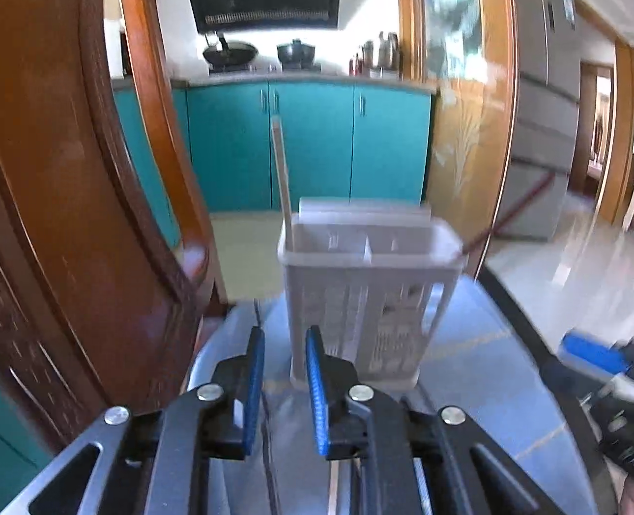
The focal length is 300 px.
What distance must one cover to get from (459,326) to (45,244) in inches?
16.77

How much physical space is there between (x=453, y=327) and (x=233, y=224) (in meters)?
1.397

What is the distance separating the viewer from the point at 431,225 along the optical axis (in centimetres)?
27.3

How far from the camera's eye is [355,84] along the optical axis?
1.320m

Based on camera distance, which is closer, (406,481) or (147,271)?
(406,481)

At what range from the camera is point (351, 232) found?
28.4 cm

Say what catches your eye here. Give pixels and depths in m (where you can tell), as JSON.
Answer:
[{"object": "dark red chopstick", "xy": [512, 215]}, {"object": "white slotted utensil holder", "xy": [370, 308], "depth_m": 0.250}, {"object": "blue-grey cloth-covered table", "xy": [483, 377], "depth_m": 0.290}, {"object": "pale chopstick", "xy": [281, 176]}, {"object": "carved wooden chair", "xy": [50, 190], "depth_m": 0.108}]

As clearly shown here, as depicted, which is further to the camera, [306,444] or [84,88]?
[306,444]

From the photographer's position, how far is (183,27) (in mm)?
1422

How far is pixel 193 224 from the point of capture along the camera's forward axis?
32.6 cm

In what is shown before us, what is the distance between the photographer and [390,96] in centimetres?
135.5

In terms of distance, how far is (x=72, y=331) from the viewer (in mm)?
111

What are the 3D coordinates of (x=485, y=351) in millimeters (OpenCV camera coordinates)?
(215, 115, 324)

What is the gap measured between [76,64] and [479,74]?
4.385ft

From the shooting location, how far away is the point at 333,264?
0.223 metres

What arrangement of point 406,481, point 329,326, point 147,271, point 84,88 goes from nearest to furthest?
point 406,481 → point 84,88 → point 147,271 → point 329,326

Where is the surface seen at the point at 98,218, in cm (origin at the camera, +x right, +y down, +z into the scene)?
(-13.3, -2.5, 14.9)

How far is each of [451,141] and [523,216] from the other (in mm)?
758
